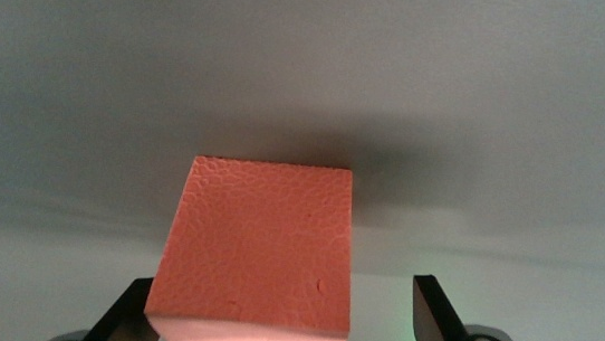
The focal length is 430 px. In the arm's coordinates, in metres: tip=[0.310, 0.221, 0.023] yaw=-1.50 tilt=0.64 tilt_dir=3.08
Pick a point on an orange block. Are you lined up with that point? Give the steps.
Orange block: at (257, 270)
Spot straight below the gripper: (286, 284)
Gap right in the image ≈ -0.006 m
Gap up in the image ≈ 0.033 m
Image right, in the arm's axes = (cos(yaw), sin(yaw)) = (cos(-1.50), sin(-1.50)) = (0.071, -0.997)
Image up, in the arm's axes = (-sin(yaw), cos(yaw)) = (0.997, 0.071)
Move = gap right · image right + gap up · image up = -0.006 · (0.071, -0.997) + 0.033 · (0.997, 0.071) = (0.032, 0.008) m
Target = tip + move = (0.310, 0.221) + (0.032, 0.008) = (0.342, 0.229) m
Length of the move = √(0.032² + 0.008²) = 0.033 m
Lined up (within 0.02 m)? 0.033 ≥ 0.02, so no
